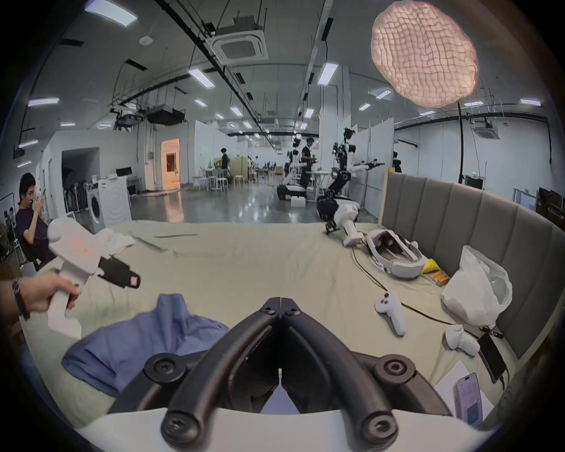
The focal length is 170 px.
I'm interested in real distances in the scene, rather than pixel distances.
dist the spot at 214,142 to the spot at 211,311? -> 7.68 metres.
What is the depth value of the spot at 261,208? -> 3.28 metres.
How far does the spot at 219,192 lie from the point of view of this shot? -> 5.11 metres.
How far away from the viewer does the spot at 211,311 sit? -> 0.35 metres.
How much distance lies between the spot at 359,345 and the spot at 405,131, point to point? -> 9.65 metres.
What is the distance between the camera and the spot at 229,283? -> 0.45 metres.
